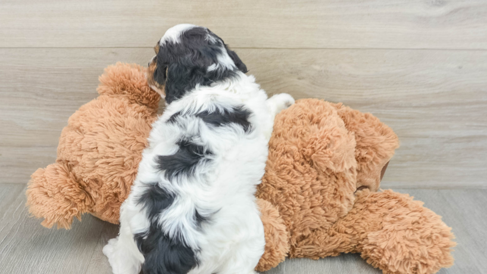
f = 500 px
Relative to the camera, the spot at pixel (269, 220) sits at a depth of 58.3cm.
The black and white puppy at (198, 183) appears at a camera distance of 51.6cm.
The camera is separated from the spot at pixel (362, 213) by 62.6cm.
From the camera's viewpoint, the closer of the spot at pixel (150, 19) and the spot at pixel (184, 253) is the spot at pixel (184, 253).
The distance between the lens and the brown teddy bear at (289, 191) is 59.2cm.
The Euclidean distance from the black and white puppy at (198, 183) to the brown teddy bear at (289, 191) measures 12.9cm.
